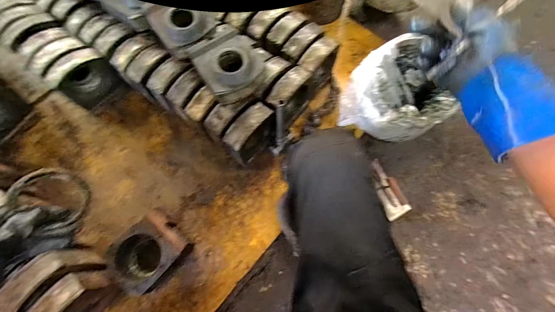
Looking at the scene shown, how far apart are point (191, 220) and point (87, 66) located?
61.4cm

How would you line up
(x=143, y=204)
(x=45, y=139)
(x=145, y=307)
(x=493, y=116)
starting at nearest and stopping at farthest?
(x=493, y=116) < (x=145, y=307) < (x=143, y=204) < (x=45, y=139)

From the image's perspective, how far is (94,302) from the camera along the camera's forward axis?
0.620 metres

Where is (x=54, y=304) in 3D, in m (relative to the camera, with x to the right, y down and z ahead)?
(-0.496, 0.330, 0.550)

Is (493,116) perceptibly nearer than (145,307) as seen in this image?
Yes

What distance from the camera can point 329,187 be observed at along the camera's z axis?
1.088 feet

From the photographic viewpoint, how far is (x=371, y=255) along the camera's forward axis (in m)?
0.325

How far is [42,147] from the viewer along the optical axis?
867mm

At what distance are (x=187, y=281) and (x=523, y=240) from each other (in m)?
1.064

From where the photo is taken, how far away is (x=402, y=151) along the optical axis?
894mm

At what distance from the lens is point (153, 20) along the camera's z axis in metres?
0.716

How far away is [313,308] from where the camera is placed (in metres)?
0.380

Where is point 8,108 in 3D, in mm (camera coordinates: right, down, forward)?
(-903, -159, 829)

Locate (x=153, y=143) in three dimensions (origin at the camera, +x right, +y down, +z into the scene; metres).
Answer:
(-0.440, -0.043, 0.877)

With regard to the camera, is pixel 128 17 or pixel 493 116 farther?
pixel 128 17

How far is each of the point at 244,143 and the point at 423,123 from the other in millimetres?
522

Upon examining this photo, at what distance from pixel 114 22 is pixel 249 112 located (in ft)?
1.890

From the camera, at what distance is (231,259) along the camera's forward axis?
0.748 metres

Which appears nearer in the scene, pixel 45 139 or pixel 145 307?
pixel 145 307

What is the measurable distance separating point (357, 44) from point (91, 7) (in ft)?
3.341

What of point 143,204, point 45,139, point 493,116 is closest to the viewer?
point 493,116

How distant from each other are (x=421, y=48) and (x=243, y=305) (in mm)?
750

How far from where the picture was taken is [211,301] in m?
0.712
